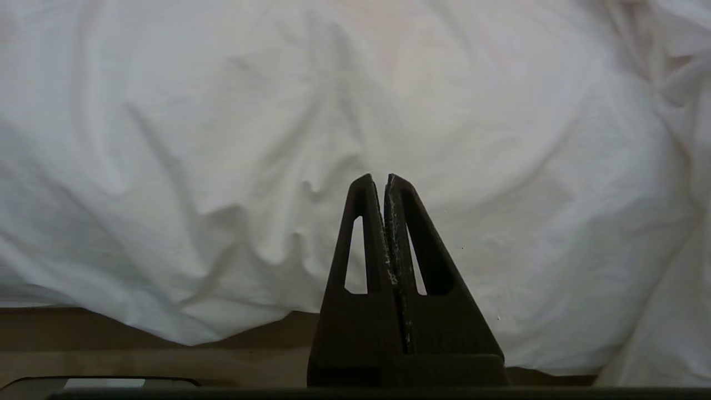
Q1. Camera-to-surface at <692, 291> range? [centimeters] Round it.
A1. 26

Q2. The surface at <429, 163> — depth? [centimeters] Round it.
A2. 26

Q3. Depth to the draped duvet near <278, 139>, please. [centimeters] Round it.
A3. 28

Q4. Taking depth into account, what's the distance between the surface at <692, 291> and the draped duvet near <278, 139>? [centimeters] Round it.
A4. 33

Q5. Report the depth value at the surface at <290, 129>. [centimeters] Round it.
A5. 28

